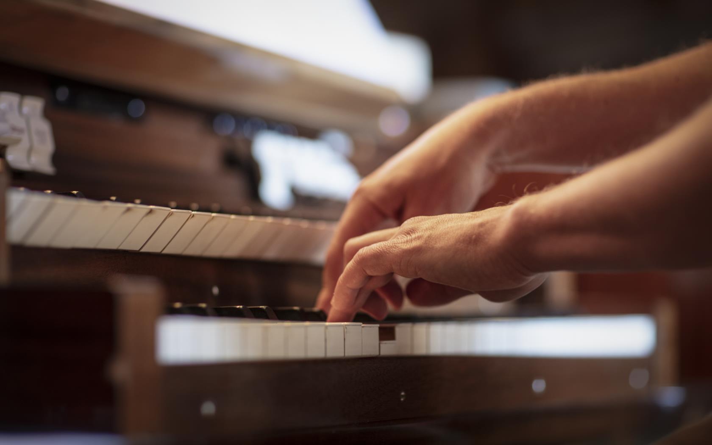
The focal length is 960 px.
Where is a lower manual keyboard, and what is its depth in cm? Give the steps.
Pixel: (399, 340)
Endpoints: (160, 340), (655, 336)
Span in pixels = √((655 − 160)² + (340 − 336)²) = 495 px
Physical span ≈ 39.8 cm
Distance = focal length × physical span ÷ span in pixels = 960 × 39.8 ÷ 495 = 77.2 cm
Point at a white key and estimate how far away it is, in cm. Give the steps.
Pixel: (101, 224)
Endpoints: (80, 248), (120, 202)
Span in pixels = √((120 − 80)² + (248 − 202)²) = 61 px
Physical span ≈ 4.5 cm
Distance = focal length × physical span ÷ span in pixels = 960 × 4.5 ÷ 61 = 70.8 cm
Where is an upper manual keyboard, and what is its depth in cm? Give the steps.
Pixel: (159, 228)
Endpoints: (6, 216), (327, 242)
Span in pixels = √((327 − 6)² + (242 − 216)²) = 322 px
Physical span ≈ 25.7 cm
Distance = focal length × physical span ÷ span in pixels = 960 × 25.7 ÷ 322 = 76.6 cm
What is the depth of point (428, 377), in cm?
79.3
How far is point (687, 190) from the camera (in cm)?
62.0
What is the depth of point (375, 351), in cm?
74.8
